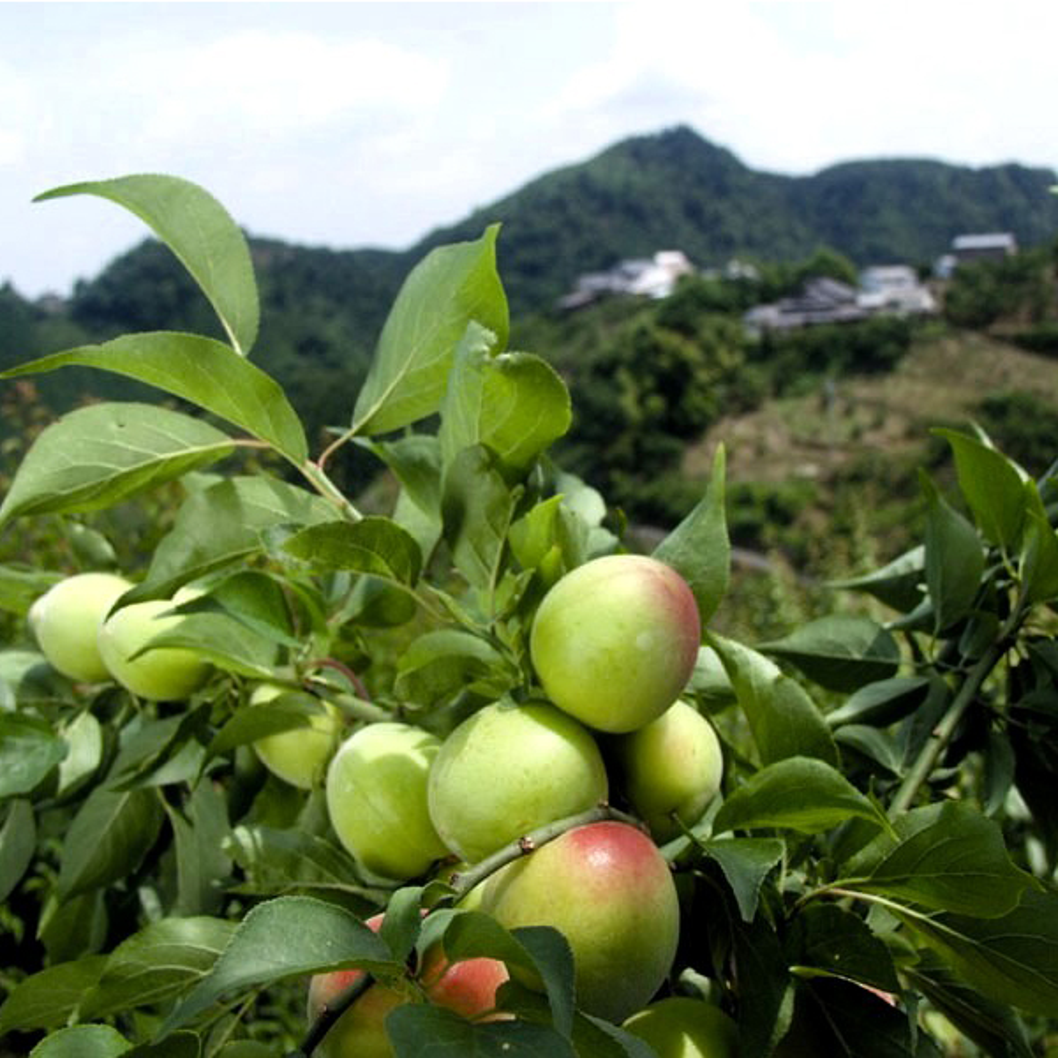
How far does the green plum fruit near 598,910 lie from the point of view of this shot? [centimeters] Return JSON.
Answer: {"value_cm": 38.1}
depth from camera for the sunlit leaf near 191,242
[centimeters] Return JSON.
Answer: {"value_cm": 49.0}
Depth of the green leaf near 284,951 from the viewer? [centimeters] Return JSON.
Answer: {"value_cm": 33.9}
